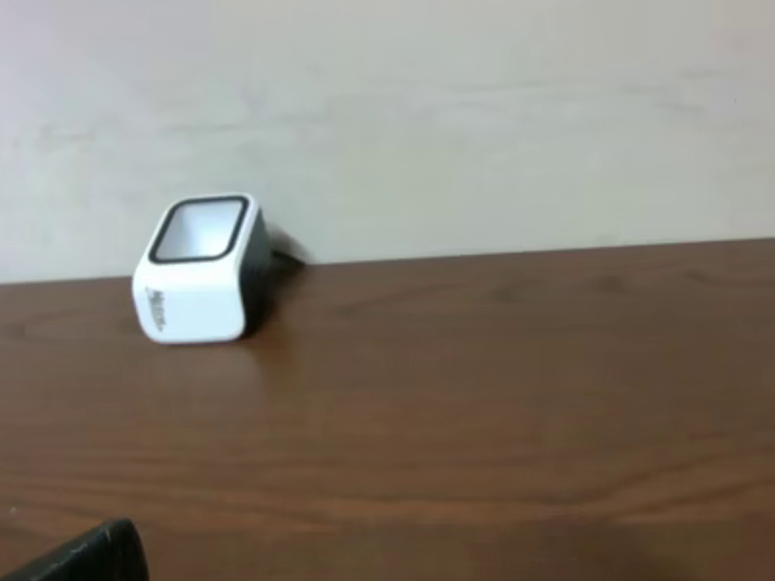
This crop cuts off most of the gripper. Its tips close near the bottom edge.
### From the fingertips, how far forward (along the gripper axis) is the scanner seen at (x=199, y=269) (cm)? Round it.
That'd be 39cm.

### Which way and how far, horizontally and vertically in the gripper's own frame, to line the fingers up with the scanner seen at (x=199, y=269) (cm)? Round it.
It's 20cm left and 8cm down.

